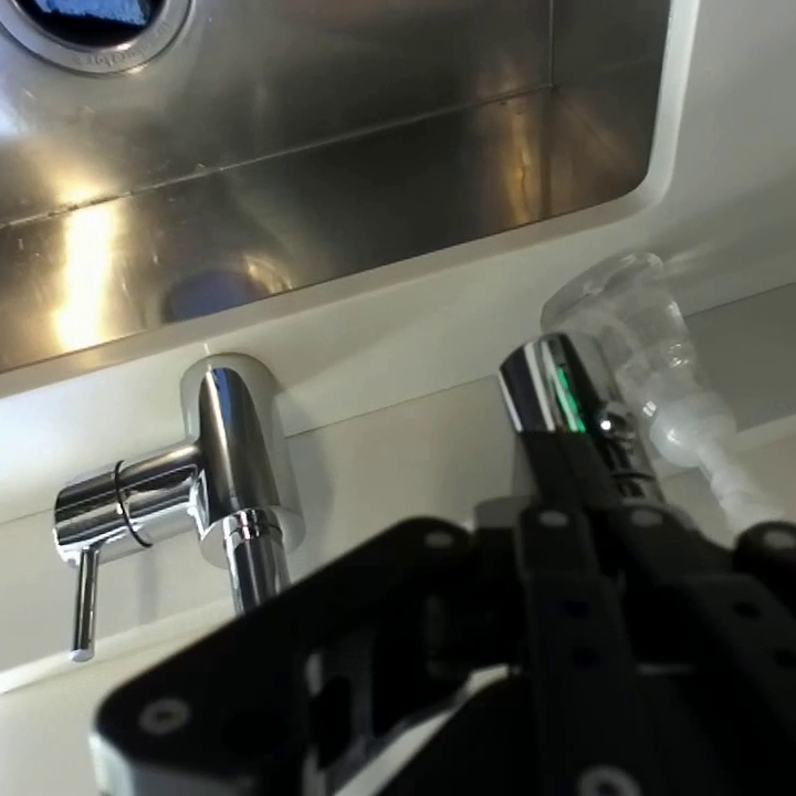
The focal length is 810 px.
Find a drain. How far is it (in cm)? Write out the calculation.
Pixel: (90, 45)
Edge pixels: (12, 37), (176, 37)
Span in pixels = 176 - 12 = 164 px
Real span ≈ 9.2 cm
Distance = focal length * real span / span in pixels = 810 * 9.2 / 164 = 45.4 cm
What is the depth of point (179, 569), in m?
0.464
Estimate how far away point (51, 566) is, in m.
0.483
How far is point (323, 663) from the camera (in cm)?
9.5
